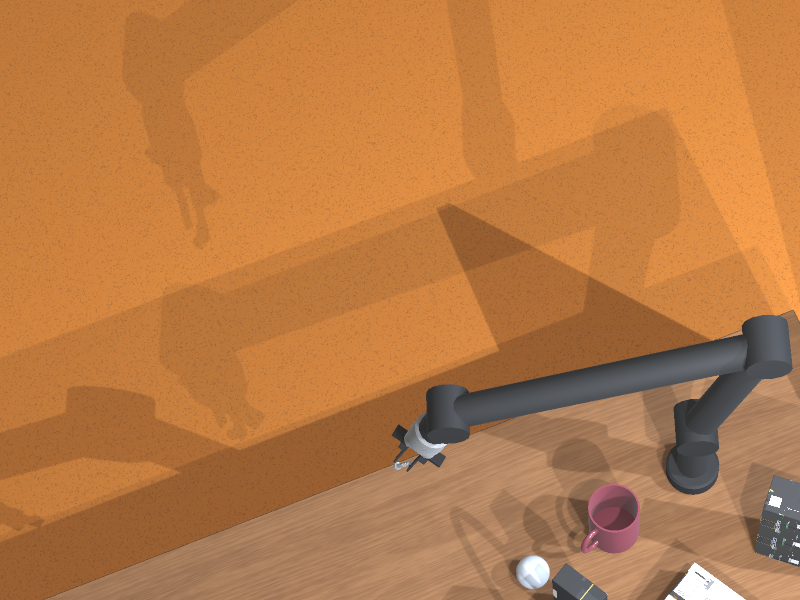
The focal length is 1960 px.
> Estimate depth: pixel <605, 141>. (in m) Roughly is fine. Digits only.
4.4
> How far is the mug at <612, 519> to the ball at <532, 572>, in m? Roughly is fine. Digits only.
0.2
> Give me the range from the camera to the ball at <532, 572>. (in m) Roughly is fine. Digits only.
3.3
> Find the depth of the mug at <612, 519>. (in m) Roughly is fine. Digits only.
3.4
